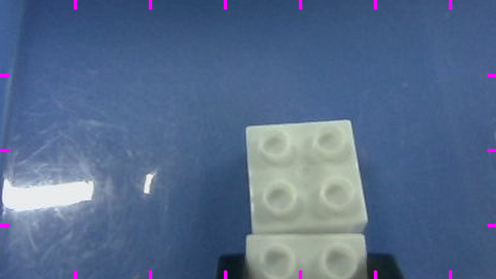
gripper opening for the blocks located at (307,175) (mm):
31
